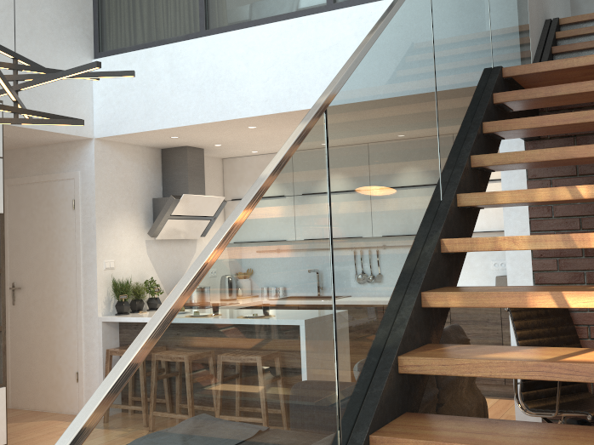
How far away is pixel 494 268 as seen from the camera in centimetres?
732

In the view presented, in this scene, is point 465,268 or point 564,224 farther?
point 465,268

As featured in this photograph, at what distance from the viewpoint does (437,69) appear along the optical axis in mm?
3013

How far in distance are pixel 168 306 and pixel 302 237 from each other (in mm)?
570

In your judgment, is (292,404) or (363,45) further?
(363,45)

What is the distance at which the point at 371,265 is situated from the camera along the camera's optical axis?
7.43 feet

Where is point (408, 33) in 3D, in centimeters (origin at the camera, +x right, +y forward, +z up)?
(40, 270, 68)

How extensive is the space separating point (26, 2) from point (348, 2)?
2.57m

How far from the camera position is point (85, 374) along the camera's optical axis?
21.4 ft

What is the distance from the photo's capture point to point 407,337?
2.38 meters

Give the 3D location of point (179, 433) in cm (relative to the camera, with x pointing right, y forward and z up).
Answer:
(-21, 138, -38)

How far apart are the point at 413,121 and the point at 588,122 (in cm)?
99

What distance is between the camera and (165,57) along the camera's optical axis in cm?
617

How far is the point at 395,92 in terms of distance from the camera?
254cm

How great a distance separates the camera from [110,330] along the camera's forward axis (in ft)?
21.5

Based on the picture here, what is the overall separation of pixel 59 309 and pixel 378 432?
5.14 m

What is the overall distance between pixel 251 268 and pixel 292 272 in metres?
0.19

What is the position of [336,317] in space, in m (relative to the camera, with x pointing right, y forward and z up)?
(0.10, 2.02, -0.25)

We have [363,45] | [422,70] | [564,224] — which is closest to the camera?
[363,45]

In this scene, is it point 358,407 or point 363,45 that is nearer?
point 358,407

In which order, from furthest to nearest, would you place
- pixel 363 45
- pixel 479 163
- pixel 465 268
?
pixel 465 268 → pixel 479 163 → pixel 363 45

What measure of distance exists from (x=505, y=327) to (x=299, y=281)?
17.2 feet

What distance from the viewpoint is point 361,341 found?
85.2 inches
